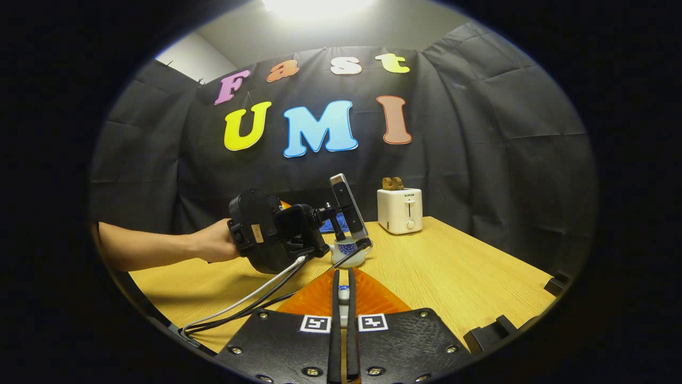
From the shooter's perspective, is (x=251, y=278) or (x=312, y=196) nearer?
(x=251, y=278)

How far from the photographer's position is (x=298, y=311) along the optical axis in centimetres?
7.4

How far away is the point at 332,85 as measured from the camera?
759 millimetres

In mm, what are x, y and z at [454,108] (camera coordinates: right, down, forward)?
(581, -515, 625)

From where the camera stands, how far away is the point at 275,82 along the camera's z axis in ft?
2.52

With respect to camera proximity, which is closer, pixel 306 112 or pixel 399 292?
pixel 399 292

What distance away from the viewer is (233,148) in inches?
29.09

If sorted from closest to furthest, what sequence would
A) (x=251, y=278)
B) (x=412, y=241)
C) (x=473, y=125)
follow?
(x=251, y=278) < (x=412, y=241) < (x=473, y=125)

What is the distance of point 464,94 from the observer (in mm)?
557

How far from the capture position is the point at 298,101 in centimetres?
76.0

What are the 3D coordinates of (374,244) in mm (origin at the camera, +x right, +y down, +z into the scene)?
(98, 162, 481)

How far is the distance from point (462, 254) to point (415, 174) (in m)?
0.53

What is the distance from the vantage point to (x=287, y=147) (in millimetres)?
759

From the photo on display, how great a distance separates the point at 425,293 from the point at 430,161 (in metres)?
0.72

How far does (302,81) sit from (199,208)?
1065 mm

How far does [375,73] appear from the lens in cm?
74.9

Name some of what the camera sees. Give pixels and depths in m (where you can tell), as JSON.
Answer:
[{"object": "small white teapot lid", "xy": [343, 294]}, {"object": "white toaster", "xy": [399, 210], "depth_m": 0.526}, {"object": "table", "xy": [469, 267], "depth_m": 0.240}]

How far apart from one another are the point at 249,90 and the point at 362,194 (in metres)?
1.02
